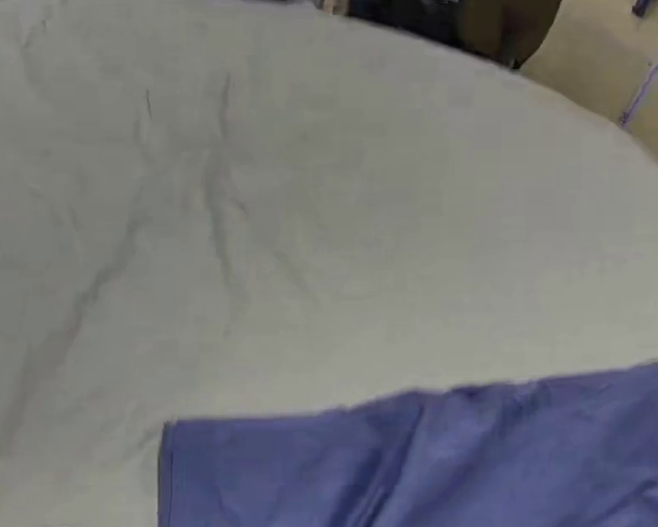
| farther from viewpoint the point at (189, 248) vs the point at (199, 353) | The point at (189, 248). |
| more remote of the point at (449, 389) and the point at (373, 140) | The point at (373, 140). |
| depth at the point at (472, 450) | 27.6 cm. |
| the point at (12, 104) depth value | 38.6 cm. |
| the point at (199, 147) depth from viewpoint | 41.4 cm. |
